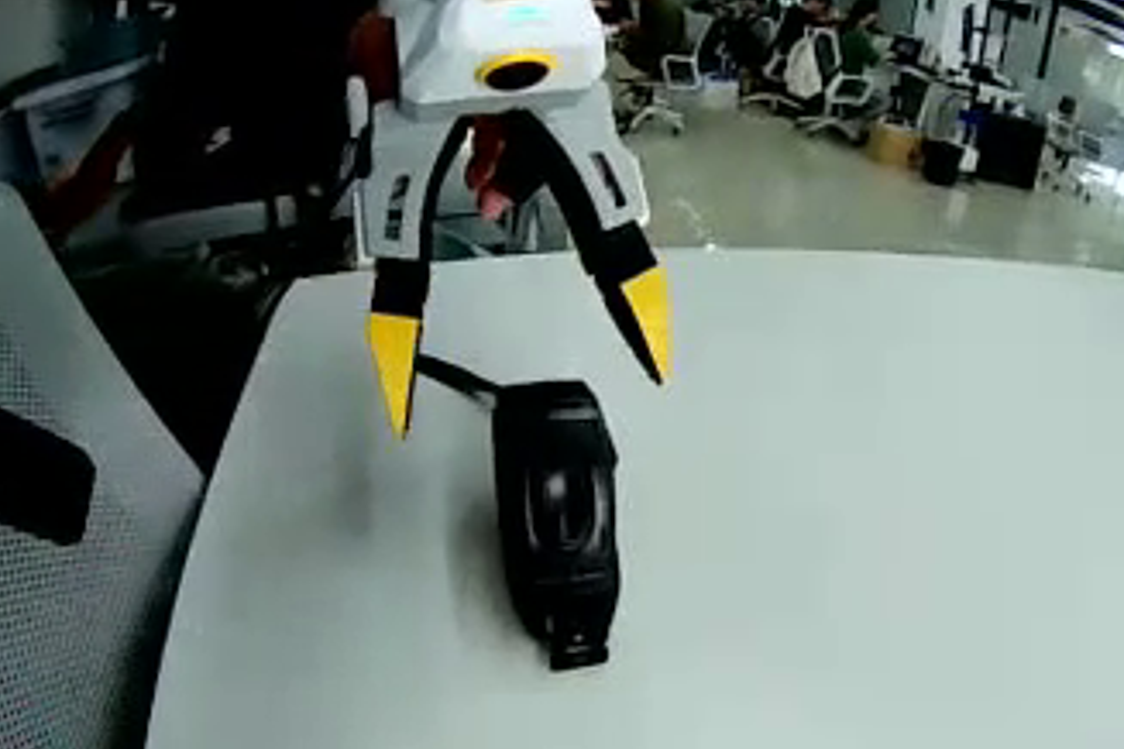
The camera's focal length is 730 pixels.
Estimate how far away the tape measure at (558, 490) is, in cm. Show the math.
Physical size ≈ 4.8 cm
Opposite edges: (498, 514), (613, 469)
Apparent size = √((613 − 498)² + (514 − 469)²) = 123 px
Distance from the camera = focal length × physical size ÷ apparent size = 730 × 4.8 ÷ 123 = 28.5 cm
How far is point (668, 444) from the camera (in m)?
0.410
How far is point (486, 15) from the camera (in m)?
0.191
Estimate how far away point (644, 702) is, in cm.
27.2
